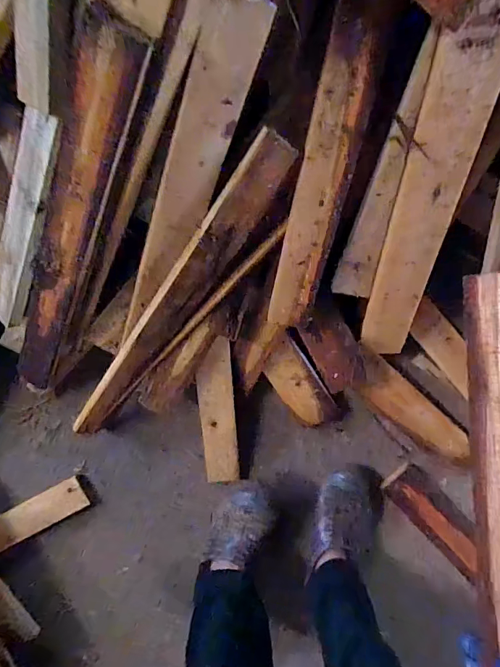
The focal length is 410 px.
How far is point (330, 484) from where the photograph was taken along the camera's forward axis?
0.622m

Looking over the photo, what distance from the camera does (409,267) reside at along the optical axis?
0.476 meters

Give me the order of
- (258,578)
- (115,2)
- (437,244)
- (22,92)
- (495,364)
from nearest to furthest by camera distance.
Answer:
1. (115,2)
2. (22,92)
3. (495,364)
4. (437,244)
5. (258,578)

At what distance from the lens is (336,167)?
39.6 cm

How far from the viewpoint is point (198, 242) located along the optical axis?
16.65 inches

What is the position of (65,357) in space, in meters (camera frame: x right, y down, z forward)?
(-0.254, 0.032, 0.562)

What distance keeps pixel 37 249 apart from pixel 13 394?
269 millimetres

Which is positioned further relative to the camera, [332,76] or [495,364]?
[495,364]

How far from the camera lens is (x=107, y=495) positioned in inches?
25.92

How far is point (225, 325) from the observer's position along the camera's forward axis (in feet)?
1.713

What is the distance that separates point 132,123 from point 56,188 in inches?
4.37

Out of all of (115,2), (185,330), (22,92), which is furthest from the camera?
(185,330)

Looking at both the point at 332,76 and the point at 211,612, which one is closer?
the point at 332,76

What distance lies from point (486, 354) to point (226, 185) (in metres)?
0.303

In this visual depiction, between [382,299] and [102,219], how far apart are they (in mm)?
337

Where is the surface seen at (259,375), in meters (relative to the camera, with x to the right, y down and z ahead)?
(0.014, 0.061, 0.584)

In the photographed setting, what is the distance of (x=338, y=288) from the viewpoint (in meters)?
0.520

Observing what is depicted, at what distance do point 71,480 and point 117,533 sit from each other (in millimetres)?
123

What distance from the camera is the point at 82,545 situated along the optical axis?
2.159 ft

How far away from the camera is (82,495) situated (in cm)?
64.1

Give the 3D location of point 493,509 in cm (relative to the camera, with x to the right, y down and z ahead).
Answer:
(22.3, 16.1, 37.4)

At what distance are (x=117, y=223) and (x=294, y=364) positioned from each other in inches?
11.79
